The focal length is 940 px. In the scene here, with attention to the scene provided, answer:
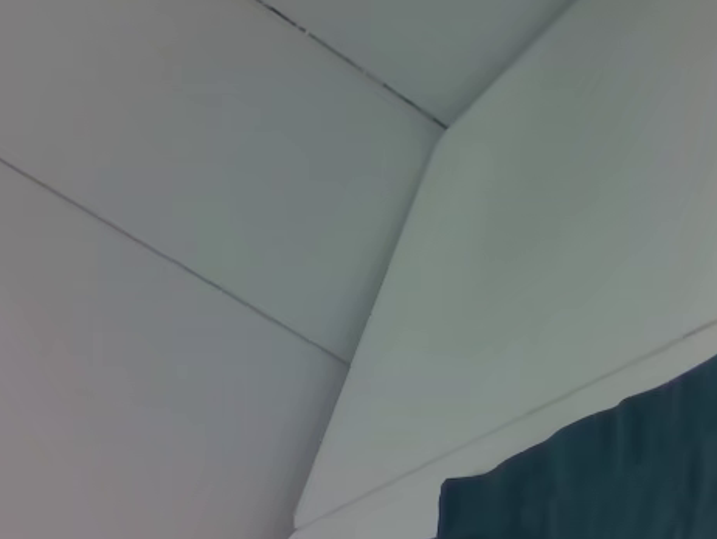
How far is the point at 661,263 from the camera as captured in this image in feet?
1.900

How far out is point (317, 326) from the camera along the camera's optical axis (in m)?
1.093

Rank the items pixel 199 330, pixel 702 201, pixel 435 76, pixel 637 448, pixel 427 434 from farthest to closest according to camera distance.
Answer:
pixel 435 76 → pixel 199 330 → pixel 427 434 → pixel 702 201 → pixel 637 448

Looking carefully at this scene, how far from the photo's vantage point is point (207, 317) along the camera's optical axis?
1.038m

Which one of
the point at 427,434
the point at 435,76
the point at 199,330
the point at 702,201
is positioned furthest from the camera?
the point at 435,76

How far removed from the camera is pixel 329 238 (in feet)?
3.740

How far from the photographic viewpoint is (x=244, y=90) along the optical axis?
114.8 cm

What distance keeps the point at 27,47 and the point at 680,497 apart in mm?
865

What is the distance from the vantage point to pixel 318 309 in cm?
110.1

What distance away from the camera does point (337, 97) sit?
47.48 inches

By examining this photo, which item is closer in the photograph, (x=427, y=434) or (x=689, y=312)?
(x=689, y=312)

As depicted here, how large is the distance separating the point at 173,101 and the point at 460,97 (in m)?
0.368

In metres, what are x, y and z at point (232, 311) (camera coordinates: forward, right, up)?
(1.053, -0.141, -0.047)

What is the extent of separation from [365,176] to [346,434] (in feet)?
1.204

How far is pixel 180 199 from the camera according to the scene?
3.507 ft

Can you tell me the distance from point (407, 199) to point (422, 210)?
0.183 feet

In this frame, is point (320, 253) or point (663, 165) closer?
point (663, 165)

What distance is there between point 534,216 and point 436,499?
267 mm

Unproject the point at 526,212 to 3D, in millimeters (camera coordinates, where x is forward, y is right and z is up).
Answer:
(835, 150, 51)

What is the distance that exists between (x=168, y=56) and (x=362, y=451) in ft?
1.748

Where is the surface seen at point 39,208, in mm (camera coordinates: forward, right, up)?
(996, -333, 64)

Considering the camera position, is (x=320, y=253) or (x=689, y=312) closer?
(x=689, y=312)

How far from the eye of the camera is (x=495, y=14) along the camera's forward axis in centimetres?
111.0
